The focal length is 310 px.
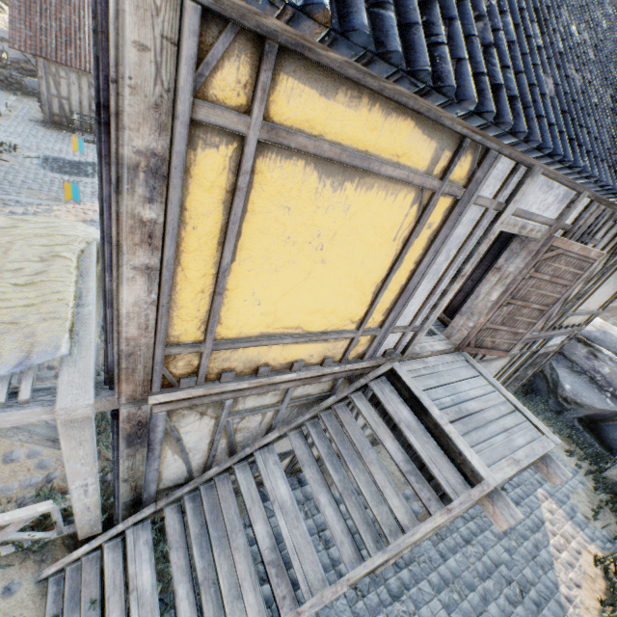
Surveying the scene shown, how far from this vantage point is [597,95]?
3.24m

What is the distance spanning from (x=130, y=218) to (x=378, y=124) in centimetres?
173

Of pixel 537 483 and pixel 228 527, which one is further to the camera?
pixel 537 483

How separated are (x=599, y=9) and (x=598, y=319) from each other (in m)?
10.4

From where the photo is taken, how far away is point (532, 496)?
7.30 meters

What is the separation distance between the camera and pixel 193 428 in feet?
11.2

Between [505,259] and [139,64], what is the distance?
194 inches

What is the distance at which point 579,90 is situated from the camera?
2.91 metres

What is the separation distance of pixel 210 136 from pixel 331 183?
893mm

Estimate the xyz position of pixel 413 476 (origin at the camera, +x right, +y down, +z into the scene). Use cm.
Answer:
(119, 191, 351)

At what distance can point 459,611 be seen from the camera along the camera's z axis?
4941mm

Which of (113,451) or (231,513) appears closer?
(113,451)

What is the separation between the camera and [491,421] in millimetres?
4141

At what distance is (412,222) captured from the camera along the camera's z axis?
291 cm

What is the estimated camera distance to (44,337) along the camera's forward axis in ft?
9.32

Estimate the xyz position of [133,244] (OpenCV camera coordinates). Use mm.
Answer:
(-1090, -399, 1921)

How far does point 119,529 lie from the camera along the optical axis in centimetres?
386

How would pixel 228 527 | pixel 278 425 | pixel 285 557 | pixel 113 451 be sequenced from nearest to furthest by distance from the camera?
1. pixel 113 451
2. pixel 228 527
3. pixel 278 425
4. pixel 285 557

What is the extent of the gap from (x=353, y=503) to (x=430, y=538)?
349cm

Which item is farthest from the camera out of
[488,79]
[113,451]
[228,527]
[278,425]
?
[278,425]

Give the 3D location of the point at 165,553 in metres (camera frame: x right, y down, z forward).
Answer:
(-2.00, 3.44, 4.32)

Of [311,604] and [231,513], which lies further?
[231,513]

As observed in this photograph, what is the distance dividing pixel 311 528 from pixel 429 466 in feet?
9.42
